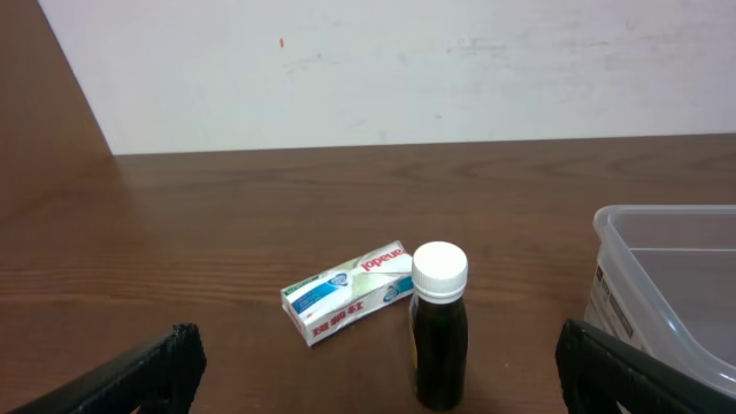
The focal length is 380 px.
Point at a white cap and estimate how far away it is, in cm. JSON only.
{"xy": [441, 260], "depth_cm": 19.8}
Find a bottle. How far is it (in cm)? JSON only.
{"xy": [438, 320], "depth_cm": 20.2}
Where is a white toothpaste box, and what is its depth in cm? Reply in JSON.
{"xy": [334, 298], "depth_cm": 29.0}
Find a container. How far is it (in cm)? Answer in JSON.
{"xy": [662, 303], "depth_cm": 17.7}
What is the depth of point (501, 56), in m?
0.535
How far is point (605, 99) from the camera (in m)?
0.551
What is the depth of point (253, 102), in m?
0.611
